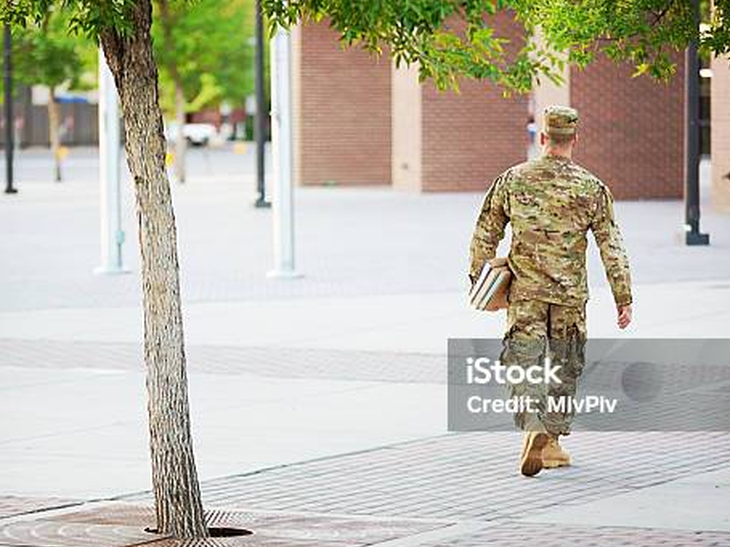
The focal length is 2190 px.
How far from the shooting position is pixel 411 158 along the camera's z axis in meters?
48.4

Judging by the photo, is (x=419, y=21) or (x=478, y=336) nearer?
(x=419, y=21)

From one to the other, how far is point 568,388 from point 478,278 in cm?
72

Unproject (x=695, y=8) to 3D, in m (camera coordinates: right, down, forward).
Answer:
(2.29, -1.84, 15.22)

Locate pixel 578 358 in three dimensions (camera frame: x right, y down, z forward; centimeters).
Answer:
(108, 43, 1105)

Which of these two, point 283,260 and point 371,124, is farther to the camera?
point 371,124

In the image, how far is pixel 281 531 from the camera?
30.9ft

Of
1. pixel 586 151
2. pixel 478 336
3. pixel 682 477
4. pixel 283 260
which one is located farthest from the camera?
pixel 586 151

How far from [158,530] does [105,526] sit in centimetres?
28

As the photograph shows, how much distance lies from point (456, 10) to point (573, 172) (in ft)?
5.15

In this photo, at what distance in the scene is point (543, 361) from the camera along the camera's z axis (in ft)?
36.0

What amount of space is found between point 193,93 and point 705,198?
2287cm

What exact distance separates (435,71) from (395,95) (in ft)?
130

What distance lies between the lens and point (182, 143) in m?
55.5

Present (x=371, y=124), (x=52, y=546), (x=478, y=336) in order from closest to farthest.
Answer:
(x=52, y=546)
(x=478, y=336)
(x=371, y=124)

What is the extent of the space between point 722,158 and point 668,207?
3215mm

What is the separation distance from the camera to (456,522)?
31.6ft

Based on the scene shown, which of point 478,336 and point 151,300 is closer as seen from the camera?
point 151,300

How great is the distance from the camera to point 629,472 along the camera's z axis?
1101 cm

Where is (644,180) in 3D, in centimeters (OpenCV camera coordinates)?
(550, -183, 4324)

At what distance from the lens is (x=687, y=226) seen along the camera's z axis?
2896 cm

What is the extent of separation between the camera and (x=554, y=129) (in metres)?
11.1

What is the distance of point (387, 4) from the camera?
946cm
